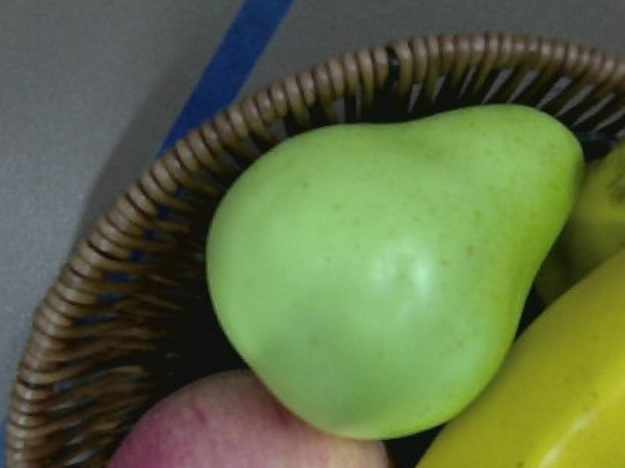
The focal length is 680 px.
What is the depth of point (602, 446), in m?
0.14
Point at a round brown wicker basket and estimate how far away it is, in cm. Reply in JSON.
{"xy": [124, 332], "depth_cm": 17.7}
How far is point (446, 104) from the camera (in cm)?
16.2
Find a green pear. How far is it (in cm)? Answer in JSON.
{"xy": [377, 251], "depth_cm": 12.8}
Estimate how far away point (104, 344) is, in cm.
17.3
